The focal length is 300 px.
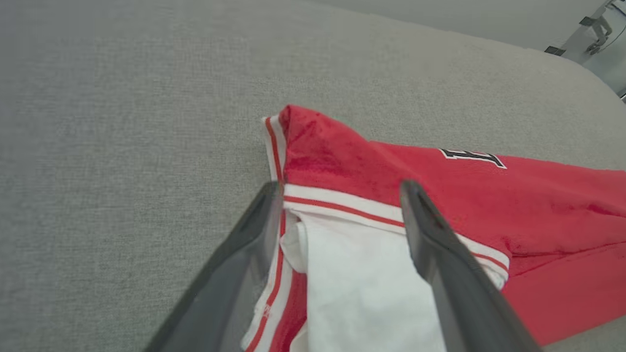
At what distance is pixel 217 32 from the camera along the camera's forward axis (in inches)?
11.41

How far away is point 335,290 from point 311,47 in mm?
245

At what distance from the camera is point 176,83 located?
24.3 cm

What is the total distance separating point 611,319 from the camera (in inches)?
9.05

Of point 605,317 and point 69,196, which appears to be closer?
point 69,196

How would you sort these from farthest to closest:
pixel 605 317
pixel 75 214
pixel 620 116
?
pixel 620 116
pixel 605 317
pixel 75 214

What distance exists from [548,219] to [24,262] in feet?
1.249

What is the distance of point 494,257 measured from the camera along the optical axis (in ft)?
0.666

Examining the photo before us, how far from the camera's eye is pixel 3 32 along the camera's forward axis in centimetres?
23.6

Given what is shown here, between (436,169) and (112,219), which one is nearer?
(112,219)

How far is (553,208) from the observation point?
0.264 metres

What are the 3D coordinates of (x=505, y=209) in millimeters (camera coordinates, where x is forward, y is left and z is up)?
(250, -167, -29)

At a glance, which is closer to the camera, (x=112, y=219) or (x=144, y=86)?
(x=112, y=219)

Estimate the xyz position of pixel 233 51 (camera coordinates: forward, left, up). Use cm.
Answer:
(27.9, 7.3, 11.6)

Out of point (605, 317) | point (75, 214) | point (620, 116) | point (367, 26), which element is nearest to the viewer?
point (75, 214)

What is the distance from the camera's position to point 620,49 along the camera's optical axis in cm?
183.1

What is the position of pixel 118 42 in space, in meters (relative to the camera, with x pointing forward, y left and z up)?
(0.254, 0.164, 0.112)

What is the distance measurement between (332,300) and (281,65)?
0.699ft

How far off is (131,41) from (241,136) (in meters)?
0.136

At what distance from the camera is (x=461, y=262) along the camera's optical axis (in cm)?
7.1

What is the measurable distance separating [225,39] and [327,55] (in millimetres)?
101

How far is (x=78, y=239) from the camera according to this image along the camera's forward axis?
17.2cm

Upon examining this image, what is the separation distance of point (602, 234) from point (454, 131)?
0.173 metres
